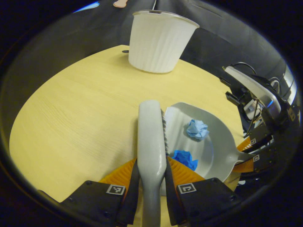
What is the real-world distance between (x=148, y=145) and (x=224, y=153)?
0.672 feet

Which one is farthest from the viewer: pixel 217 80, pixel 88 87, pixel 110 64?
pixel 217 80

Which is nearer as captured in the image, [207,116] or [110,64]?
[207,116]

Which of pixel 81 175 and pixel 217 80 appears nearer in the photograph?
pixel 81 175

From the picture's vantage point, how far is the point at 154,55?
0.290m

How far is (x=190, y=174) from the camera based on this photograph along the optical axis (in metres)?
0.086

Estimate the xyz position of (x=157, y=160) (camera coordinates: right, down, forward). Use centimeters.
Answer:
(0.8, 6.8, 11.4)

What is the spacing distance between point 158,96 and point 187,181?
262 millimetres

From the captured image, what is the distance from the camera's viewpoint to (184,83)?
14.64 inches

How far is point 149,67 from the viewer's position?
34.4 cm

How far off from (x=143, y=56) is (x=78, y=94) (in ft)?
0.857

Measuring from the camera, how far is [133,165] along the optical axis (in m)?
0.117

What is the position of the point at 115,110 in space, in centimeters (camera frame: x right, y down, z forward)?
(-8.9, -0.8, 23.9)

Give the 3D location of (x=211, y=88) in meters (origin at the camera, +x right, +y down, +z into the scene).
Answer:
(0.298, -0.142, 0.418)

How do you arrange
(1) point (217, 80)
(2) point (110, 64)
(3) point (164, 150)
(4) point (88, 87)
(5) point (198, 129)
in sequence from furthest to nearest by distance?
1. (1) point (217, 80)
2. (2) point (110, 64)
3. (4) point (88, 87)
4. (5) point (198, 129)
5. (3) point (164, 150)

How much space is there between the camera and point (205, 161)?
18.9cm

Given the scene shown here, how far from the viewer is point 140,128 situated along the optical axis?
5.68 inches

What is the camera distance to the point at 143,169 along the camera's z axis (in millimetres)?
108

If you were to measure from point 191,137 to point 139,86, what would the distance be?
22.7 cm

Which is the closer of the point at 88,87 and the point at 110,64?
the point at 88,87

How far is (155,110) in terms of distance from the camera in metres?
0.159

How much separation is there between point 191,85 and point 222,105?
17.2 centimetres

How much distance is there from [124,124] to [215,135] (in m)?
0.237
